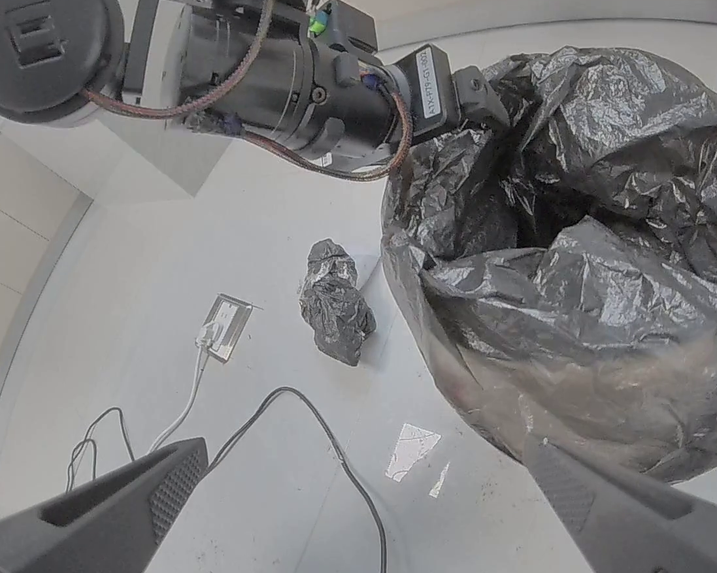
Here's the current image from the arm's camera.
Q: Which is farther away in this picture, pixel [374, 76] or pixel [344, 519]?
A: It would be pixel [344, 519].
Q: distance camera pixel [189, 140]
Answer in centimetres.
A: 90.5 centimetres.
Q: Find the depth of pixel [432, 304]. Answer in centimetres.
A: Its depth is about 14.7 centimetres.
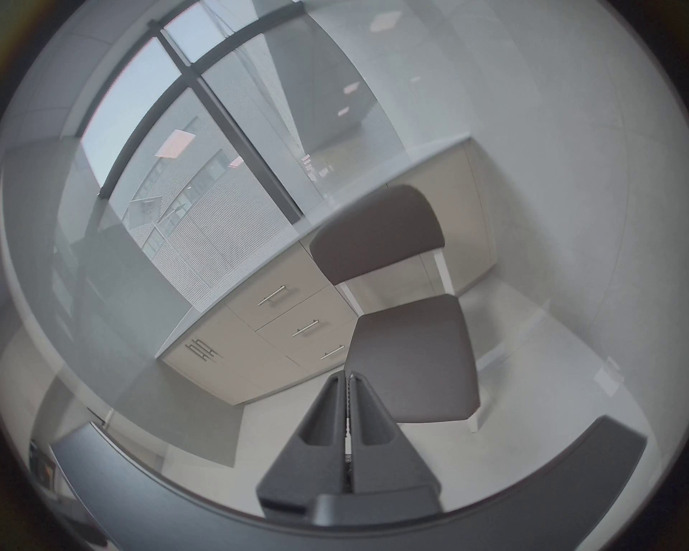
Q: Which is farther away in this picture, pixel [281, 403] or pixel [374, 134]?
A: It would be pixel [281, 403].
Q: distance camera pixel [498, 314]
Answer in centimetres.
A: 76.9 centimetres.
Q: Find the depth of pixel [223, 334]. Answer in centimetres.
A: Its depth is about 79.9 centimetres.
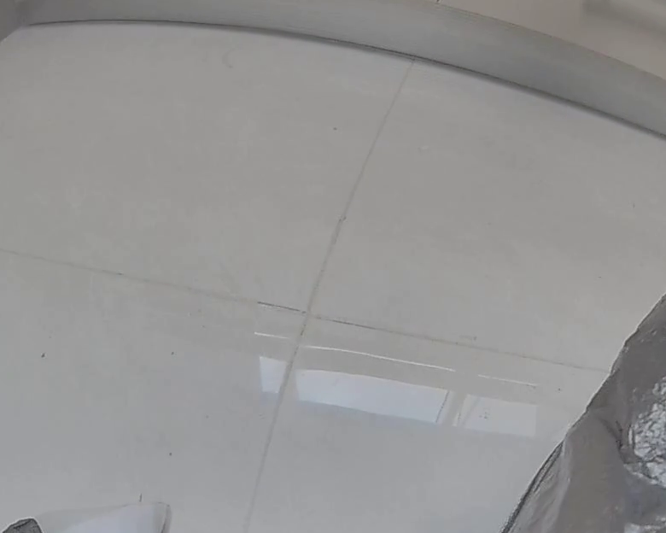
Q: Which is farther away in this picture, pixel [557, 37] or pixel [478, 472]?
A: It would be pixel [557, 37].
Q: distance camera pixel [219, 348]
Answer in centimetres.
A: 35.8 centimetres.
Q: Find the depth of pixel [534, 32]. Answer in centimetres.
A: Its depth is about 51.5 centimetres.
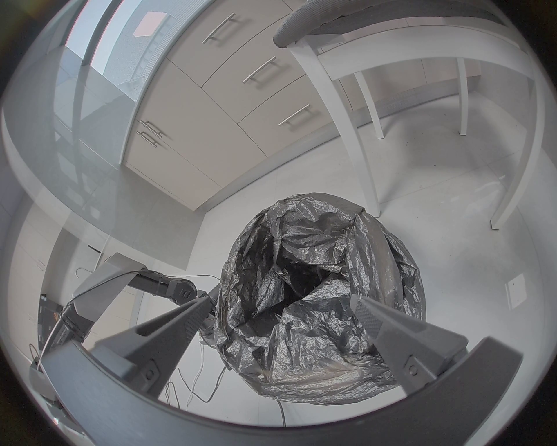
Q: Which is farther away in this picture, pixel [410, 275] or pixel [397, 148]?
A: It would be pixel [397, 148].
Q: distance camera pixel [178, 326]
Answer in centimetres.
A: 5.4 centimetres.
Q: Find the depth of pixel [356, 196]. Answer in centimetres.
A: Its depth is about 44.6 centimetres.
